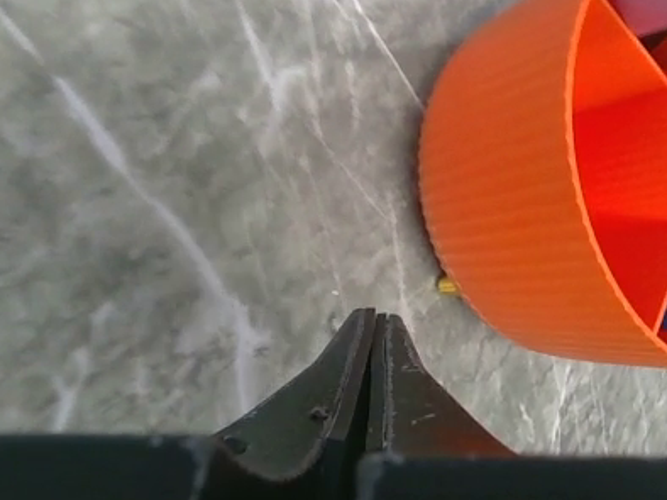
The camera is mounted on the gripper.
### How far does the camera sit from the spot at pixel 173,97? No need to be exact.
approx. 22 cm

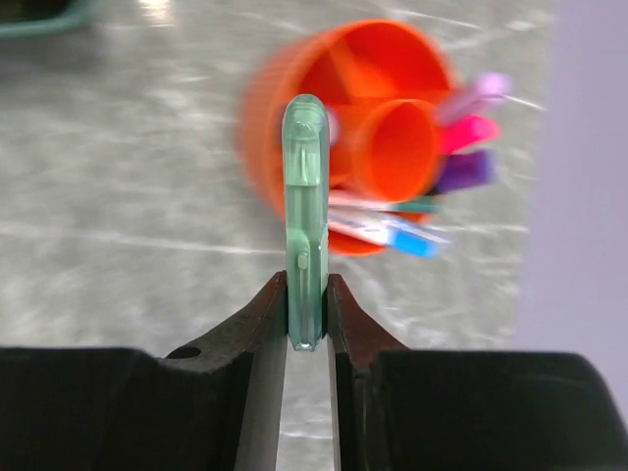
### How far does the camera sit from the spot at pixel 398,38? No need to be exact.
approx. 25 cm

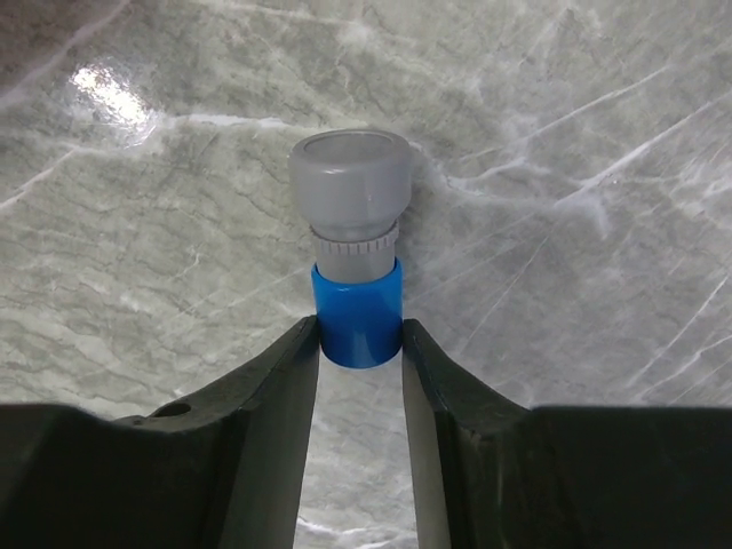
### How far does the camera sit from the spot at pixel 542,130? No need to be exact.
approx. 14 cm

